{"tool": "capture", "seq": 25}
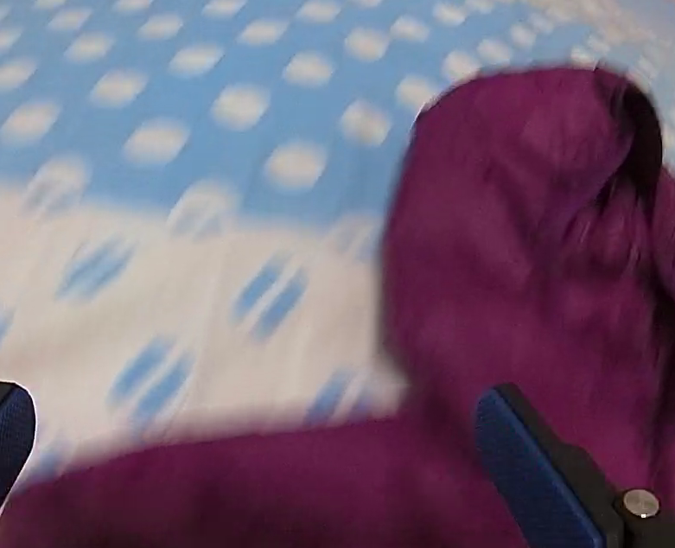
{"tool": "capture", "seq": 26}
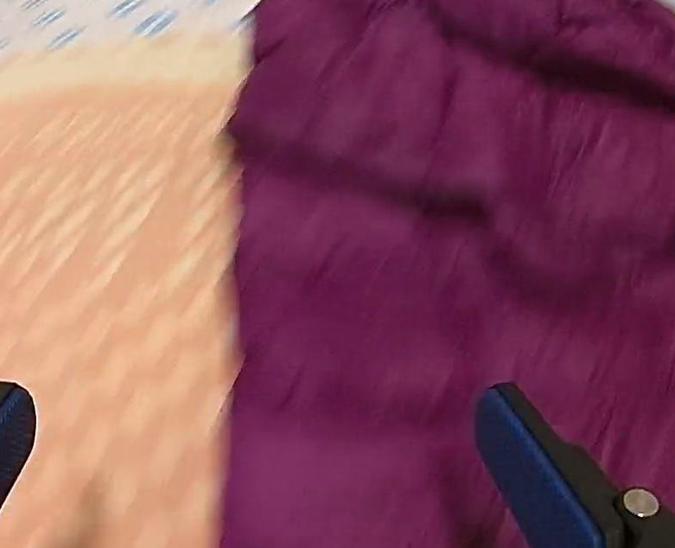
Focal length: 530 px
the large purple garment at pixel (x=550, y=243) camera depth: 18 centimeters
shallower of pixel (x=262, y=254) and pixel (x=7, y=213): pixel (x=262, y=254)
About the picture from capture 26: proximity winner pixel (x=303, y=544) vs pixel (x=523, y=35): pixel (x=303, y=544)
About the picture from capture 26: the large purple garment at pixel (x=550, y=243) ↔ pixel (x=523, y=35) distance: 17 centimeters
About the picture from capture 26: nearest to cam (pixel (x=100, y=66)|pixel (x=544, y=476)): pixel (x=544, y=476)
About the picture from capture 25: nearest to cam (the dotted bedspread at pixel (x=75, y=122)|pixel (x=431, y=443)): pixel (x=431, y=443)
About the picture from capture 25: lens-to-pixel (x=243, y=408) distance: 19 centimeters
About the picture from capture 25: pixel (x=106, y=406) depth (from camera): 18 centimeters
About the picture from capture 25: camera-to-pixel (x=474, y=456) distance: 18 centimeters
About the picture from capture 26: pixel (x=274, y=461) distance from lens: 14 centimeters
